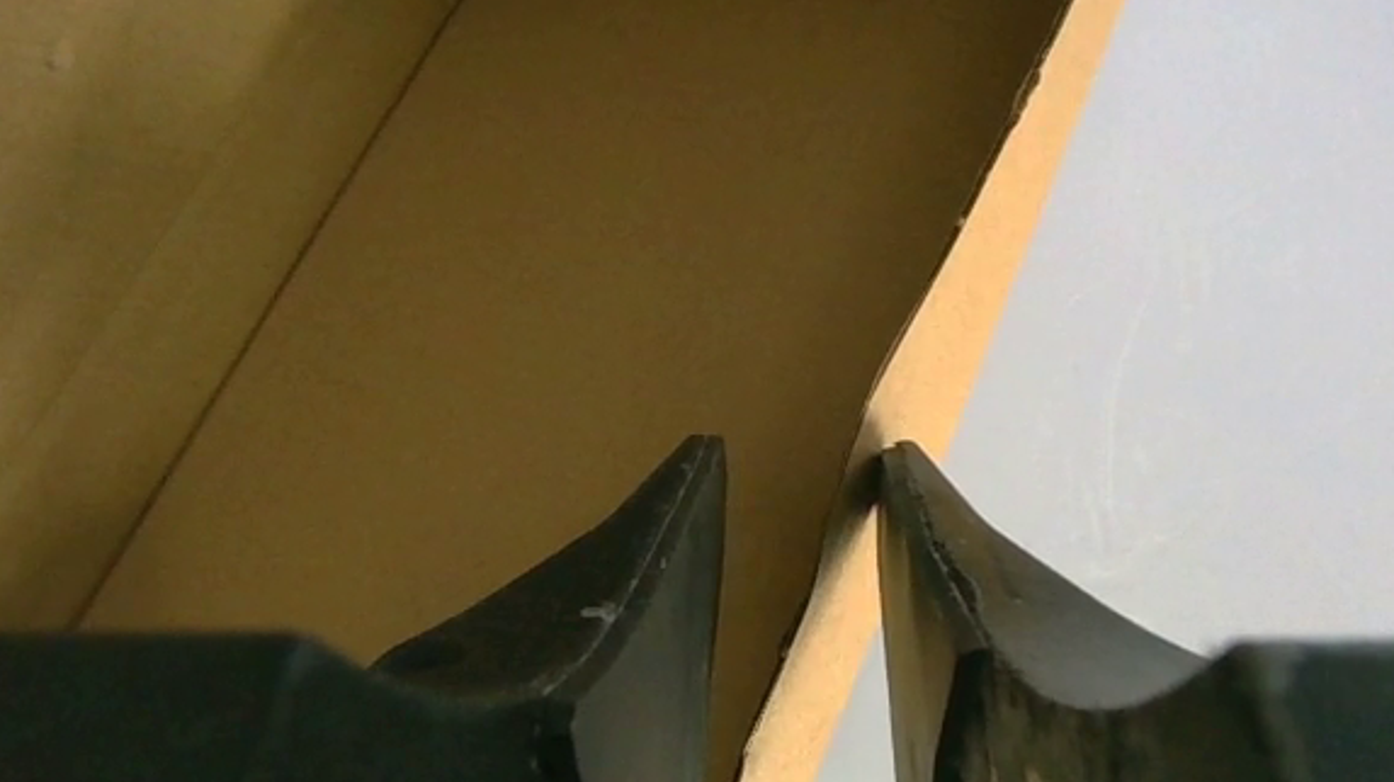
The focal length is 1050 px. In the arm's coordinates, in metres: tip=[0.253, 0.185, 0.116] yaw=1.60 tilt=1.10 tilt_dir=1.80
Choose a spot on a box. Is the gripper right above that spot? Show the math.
Box: at (382, 163)
Spot straight below the gripper: (253, 253)
Gap right in the image ≈ 0.025 m
Gap up in the image ≈ 0.007 m
Image right, in the arm's axes = (cos(yaw), sin(yaw)) = (cos(1.60), sin(1.60)) = (-0.029, 1.000)
Image up, in the arm's axes = (-sin(yaw), cos(yaw)) = (-1.000, -0.029)
Move = gap right × image right + gap up × image up = 0.025 × (-0.029, 1.000) + 0.007 × (-1.000, -0.029) = (-0.008, 0.025) m
New position = tip + move = (0.253, 0.185) + (-0.008, 0.025) = (0.245, 0.210) m
Distance to move = √((-0.008)² + 0.025²) = 0.026 m
Lined up (within 0.02 m)? 0.026 ≥ 0.02, so no
